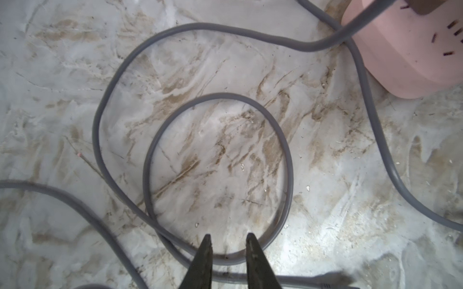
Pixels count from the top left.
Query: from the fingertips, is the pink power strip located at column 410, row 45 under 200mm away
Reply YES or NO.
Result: YES.
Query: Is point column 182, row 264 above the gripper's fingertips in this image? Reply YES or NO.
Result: NO.
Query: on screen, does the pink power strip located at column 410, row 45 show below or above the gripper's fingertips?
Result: Above.
